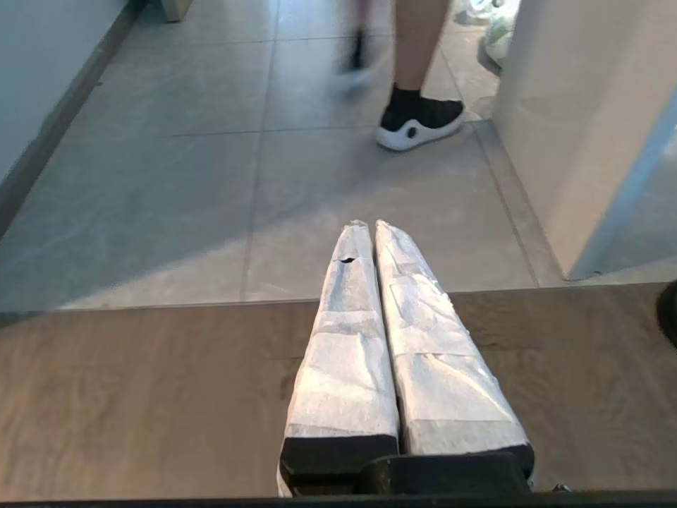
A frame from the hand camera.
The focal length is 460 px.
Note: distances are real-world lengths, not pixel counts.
Operator: Distance between pixel (549,420) and pixel (551,461) please
Robot: 7.0 centimeters.
Operator: Tell me the distance from the viewpoint to pixel (549,420).
Robot: 78.5 centimeters.
Operator: Need depth of pixel (486,29) from the camera.
Robot: 181.3 centimeters.
Operator: I want the one farther from the camera, pixel (303,110) or pixel (61,295).
Robot: Pixel (303,110).
